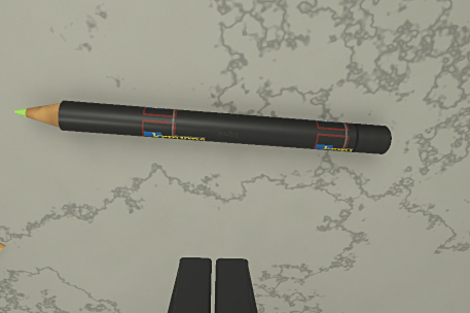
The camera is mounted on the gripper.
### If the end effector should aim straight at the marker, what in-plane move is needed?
Left by 0.1 cm, then up by 0.9 cm

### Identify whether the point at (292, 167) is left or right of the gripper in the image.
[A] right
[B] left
A

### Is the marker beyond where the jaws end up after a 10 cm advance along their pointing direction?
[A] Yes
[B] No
B

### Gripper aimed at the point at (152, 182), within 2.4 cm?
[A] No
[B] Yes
A

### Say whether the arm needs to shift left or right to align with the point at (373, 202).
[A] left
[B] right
B

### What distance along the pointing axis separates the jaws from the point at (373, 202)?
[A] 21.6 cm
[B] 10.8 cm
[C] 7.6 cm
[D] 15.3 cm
C

